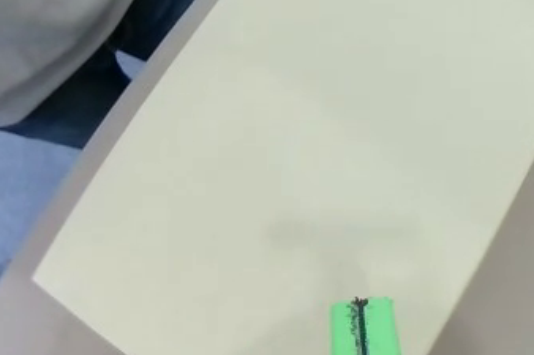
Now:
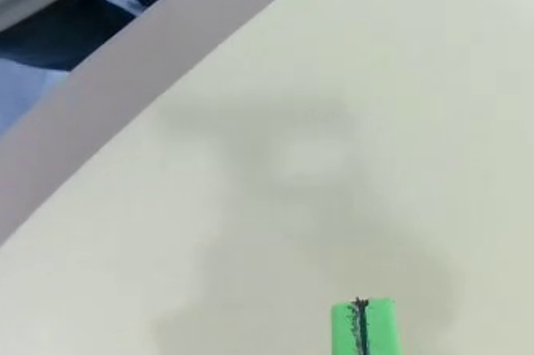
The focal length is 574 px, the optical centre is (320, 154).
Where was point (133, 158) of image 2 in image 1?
[166, 107]
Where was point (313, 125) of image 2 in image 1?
[286, 48]
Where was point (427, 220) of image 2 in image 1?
[388, 87]
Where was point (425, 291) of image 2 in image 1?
[404, 138]
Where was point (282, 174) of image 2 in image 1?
[272, 86]
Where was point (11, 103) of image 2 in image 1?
hidden
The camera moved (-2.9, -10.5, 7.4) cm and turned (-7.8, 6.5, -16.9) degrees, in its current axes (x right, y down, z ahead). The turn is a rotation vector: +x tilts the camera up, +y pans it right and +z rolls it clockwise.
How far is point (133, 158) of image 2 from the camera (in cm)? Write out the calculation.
Same point in image 1: (166, 107)
Lens distortion: too large to triangulate
Depth ≈ 24.0 cm
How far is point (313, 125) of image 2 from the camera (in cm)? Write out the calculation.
Same point in image 1: (286, 48)
Lens distortion: small
Without the rotation = (286, 48) rotated by (7.8, -6.5, 16.9) degrees = (264, -51)
Disparity in y = -51 - 125 = -176 px
Pixels from centre = -51 - 154 = -205 px
Depth = (focal length * move down - pixels from centre * move ahead) / disparity = (574 * (-10.5) - (-205) * 7.4) / (-176) = (-6027 - (-1517)) / (-176) = -4510 / (-176) = 25.6 cm
